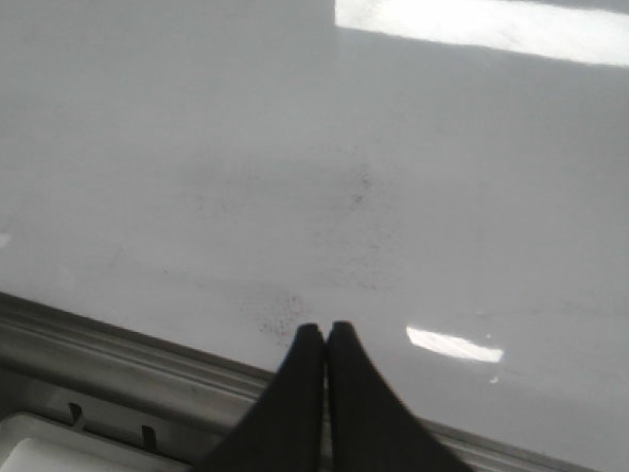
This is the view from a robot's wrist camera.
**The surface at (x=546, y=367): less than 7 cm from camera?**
No

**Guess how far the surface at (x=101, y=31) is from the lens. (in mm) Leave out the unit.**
171

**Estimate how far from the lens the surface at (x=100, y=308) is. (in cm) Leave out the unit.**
16.0

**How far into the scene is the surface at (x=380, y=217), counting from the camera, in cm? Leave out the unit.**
15.7

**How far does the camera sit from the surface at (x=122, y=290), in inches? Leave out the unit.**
6.3

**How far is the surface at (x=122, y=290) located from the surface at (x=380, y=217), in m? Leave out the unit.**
0.081

